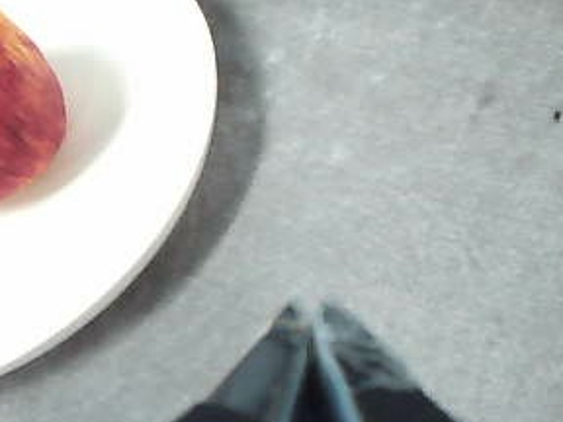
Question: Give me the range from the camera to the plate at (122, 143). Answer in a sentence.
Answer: From the lens, the plate at (122, 143) is about 0.326 m away.

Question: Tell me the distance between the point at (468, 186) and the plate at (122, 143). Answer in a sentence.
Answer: The point at (468, 186) and the plate at (122, 143) sit about 0.127 m from each other.

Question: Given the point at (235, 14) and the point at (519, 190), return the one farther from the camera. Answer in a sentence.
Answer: Of the point at (235, 14) and the point at (519, 190), the more distant from the viewpoint is the point at (235, 14).

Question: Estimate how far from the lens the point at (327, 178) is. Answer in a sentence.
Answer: The distance between the lens and the point at (327, 178) is 0.303 m.

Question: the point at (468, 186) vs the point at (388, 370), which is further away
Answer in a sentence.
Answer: Looking at the point at (468, 186) and the point at (388, 370), the one further back is the point at (468, 186).

